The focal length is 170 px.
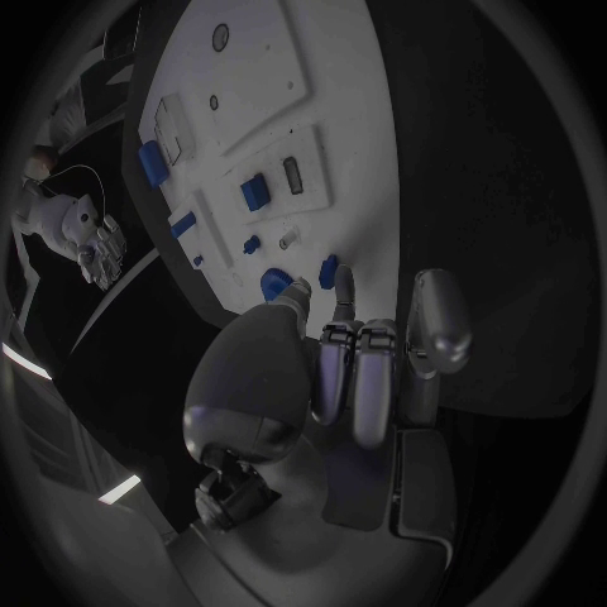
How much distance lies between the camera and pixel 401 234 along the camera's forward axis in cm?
11.8

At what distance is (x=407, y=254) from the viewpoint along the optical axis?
12.4 cm

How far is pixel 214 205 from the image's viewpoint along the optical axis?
0.645ft

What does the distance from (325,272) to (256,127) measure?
113 millimetres

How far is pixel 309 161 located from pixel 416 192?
0.08 metres

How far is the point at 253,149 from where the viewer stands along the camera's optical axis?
127mm

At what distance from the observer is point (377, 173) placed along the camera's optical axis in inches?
3.81

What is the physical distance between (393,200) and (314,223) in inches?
2.73

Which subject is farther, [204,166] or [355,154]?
[204,166]

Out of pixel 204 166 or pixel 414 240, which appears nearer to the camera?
pixel 414 240

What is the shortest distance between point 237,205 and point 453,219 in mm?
195

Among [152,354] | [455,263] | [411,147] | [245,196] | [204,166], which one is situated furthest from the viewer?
[152,354]

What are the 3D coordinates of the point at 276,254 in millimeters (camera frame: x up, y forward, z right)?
(46, 196, -35)

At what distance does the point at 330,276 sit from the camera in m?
0.15

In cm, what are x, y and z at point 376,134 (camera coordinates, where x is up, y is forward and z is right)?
(8.4, 8.2, 4.3)

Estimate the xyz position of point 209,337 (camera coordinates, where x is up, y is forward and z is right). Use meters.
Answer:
(-0.238, 1.425, -0.883)

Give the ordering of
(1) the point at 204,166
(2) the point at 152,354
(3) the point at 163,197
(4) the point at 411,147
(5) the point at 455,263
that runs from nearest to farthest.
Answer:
(4) the point at 411,147 < (5) the point at 455,263 < (1) the point at 204,166 < (3) the point at 163,197 < (2) the point at 152,354

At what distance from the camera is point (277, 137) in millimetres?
112

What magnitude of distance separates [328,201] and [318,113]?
0.172 feet

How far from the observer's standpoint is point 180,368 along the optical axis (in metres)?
1.22

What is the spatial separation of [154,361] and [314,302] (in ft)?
5.07

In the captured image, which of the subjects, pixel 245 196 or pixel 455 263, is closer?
pixel 455 263

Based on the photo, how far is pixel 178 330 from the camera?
4.197 ft
